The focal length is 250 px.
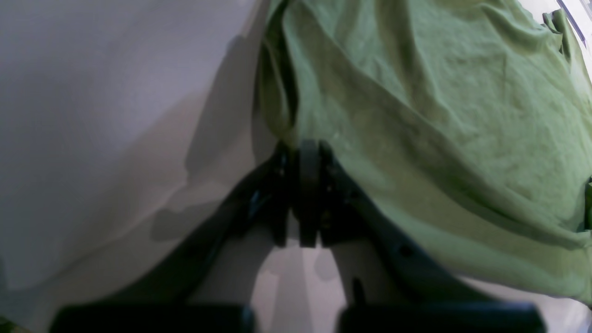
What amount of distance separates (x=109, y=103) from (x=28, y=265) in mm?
71

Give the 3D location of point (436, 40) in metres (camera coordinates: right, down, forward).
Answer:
(0.119, -0.113, 0.219)

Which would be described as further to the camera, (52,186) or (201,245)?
(52,186)

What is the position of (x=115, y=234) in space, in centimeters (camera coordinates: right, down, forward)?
(-8.1, 2.8, 10.9)

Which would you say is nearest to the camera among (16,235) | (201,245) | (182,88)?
(201,245)

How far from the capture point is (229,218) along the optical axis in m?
0.072

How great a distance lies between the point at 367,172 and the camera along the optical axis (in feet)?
0.543

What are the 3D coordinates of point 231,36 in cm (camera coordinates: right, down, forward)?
(-4.1, -7.8, 14.8)

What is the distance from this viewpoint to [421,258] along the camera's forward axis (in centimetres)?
6.1

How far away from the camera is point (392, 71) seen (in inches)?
7.51

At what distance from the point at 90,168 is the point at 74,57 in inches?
1.97

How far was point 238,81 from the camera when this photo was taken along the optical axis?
0.474 ft

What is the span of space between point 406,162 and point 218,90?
0.132 metres

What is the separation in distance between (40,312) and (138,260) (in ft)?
0.118

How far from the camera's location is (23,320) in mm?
90

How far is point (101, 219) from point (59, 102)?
52mm

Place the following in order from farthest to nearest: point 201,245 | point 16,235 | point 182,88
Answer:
point 182,88 > point 16,235 > point 201,245

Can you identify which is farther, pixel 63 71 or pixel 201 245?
pixel 63 71

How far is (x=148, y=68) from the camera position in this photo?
12.3 centimetres

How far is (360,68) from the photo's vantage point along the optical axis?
174 millimetres

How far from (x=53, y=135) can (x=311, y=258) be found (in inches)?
5.24

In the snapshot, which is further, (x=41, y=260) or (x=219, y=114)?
(x=219, y=114)

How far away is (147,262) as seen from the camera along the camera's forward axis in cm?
11.2
